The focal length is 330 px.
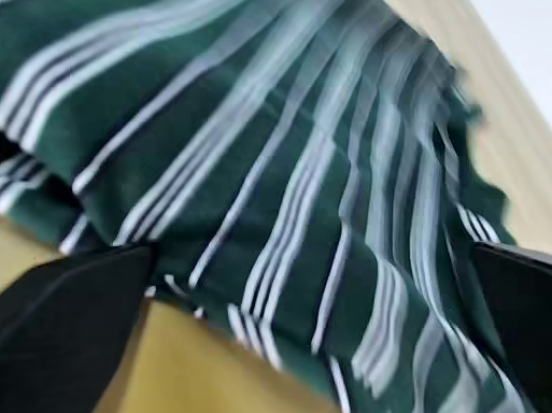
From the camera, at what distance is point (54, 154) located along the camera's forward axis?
8.6 cm

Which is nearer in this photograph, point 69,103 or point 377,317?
point 69,103

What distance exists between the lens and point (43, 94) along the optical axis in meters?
0.09

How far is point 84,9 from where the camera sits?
4.07 inches

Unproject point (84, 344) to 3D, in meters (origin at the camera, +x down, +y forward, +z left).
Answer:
(0.026, 0.062, 0.036)

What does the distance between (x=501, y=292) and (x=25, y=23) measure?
0.456 ft

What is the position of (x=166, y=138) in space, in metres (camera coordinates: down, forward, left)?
(-0.020, 0.100, 0.033)

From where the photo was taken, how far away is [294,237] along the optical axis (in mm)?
112

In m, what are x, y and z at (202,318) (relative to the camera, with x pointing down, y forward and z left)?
(0.036, 0.103, 0.023)

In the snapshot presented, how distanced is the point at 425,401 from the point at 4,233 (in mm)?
147

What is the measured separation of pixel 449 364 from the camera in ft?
0.42

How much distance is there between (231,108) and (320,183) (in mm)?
45

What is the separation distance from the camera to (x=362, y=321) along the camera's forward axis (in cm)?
11.2

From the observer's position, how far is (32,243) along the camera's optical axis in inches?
3.39

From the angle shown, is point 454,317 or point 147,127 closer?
point 147,127

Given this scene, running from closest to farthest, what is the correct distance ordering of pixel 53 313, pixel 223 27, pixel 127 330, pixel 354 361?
pixel 53 313 < pixel 127 330 < pixel 354 361 < pixel 223 27

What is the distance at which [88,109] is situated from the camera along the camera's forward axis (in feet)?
0.29

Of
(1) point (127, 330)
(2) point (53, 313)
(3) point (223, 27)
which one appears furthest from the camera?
(3) point (223, 27)

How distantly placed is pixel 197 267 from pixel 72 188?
0.04 m

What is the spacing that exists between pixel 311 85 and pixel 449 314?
0.13m

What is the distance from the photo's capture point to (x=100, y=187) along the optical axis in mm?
88

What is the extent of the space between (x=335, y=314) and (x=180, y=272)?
0.172 ft
